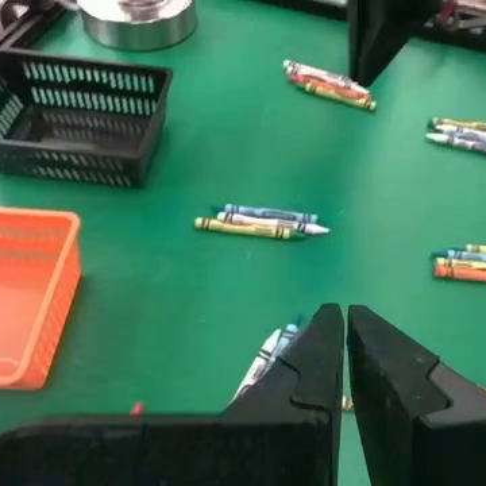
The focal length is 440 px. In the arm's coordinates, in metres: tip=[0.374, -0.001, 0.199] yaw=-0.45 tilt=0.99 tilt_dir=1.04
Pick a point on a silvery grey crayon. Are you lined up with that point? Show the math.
Silvery grey crayon: at (447, 254)
Going straight down, the gripper lands at: (285, 469)
Error right in the picture: about 0.131 m
Error up in the picture: about 0.163 m
Picture right, in the arm's axes = (cos(yaw), sin(yaw)) = (cos(-0.45), sin(-0.45)) = (0.900, -0.435)
Picture up, in the arm's axes = (-sin(yaw), cos(yaw)) = (0.435, 0.900)
Move = error right * picture right + error up * picture up = 0.131 * (0.900, -0.435) + 0.163 * (0.435, 0.900) = (0.189, 0.090) m
Goal = tip + move = (0.374, -0.001) + (0.189, 0.090) = (0.563, 0.089) m
Distance to move = sqrt(0.189^2 + 0.090^2) = 0.209 m
Lined up (within 0.02 m)? 0.209 >= 0.02, so no
